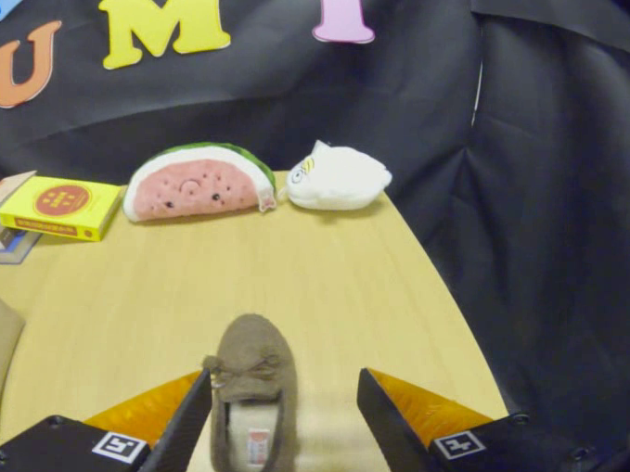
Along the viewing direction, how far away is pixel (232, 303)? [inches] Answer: approximately 15.3 inches
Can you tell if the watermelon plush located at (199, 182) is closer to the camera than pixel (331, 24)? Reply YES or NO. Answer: YES
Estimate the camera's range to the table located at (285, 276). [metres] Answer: approximately 0.442 metres
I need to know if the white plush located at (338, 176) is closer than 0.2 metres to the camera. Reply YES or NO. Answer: NO
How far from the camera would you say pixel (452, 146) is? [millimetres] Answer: approximately 860 millimetres
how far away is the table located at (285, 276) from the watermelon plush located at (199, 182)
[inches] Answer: approximately 9.9 inches
